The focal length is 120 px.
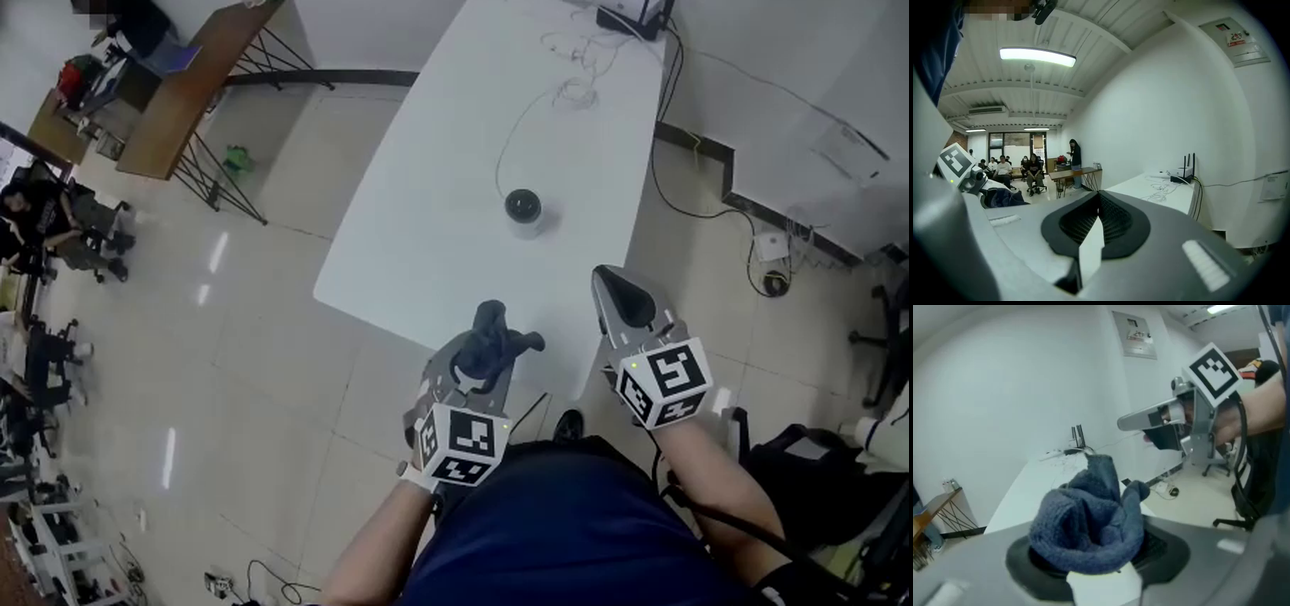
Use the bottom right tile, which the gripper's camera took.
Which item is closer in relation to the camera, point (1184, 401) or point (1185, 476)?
point (1184, 401)

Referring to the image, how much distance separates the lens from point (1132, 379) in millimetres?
1016

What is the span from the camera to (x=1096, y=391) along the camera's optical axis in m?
1.115

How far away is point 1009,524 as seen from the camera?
1.068 feet

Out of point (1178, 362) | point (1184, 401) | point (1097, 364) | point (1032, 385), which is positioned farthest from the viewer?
point (1178, 362)

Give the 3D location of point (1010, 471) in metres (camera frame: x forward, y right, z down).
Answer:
(0.992, -0.908, 0.164)

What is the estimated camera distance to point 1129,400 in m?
1.055

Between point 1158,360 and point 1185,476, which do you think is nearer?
point 1158,360

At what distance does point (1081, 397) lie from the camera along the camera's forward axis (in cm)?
108.4

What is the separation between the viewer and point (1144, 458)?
1.287m

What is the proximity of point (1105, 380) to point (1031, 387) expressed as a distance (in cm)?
74.1

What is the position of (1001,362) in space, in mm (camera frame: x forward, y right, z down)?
(696, -900, -868)

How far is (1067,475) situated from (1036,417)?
0.718 m

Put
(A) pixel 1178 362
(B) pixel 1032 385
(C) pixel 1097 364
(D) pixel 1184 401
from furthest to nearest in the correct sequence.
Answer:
(A) pixel 1178 362
(C) pixel 1097 364
(B) pixel 1032 385
(D) pixel 1184 401

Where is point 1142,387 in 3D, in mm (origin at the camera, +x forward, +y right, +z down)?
(1069, 413, -685)

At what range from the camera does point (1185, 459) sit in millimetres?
1646

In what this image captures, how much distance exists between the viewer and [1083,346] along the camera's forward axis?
927 mm

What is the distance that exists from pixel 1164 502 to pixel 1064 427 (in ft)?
4.229

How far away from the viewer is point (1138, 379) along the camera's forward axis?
1037 millimetres

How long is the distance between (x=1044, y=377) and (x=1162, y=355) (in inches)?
52.39

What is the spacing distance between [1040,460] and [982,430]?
0.665 meters

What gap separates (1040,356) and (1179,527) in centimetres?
138.2
